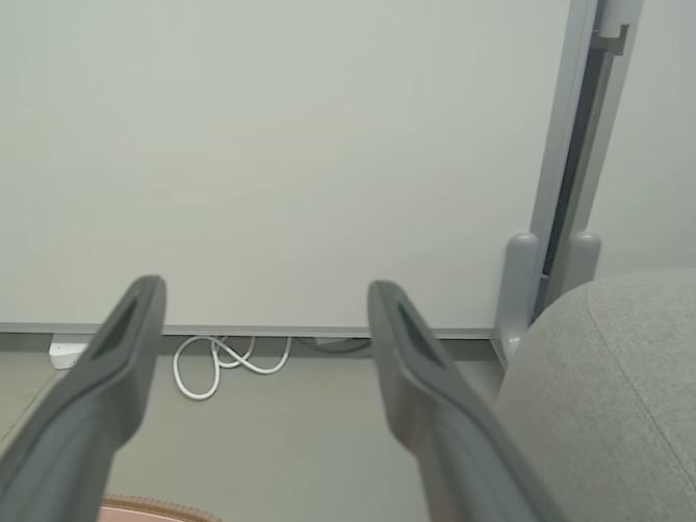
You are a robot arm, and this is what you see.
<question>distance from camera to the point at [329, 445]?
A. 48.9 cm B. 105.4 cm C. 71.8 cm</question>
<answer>C.</answer>
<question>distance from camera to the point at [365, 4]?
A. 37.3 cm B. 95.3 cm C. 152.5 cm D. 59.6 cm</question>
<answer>D.</answer>
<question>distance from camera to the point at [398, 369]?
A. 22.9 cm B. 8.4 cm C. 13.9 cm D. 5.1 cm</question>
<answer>B.</answer>
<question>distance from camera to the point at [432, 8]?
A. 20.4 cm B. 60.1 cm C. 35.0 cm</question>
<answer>B.</answer>
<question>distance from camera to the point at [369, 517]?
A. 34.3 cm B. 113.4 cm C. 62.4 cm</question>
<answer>C.</answer>
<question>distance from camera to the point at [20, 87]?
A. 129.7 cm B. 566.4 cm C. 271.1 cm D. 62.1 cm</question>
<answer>D.</answer>
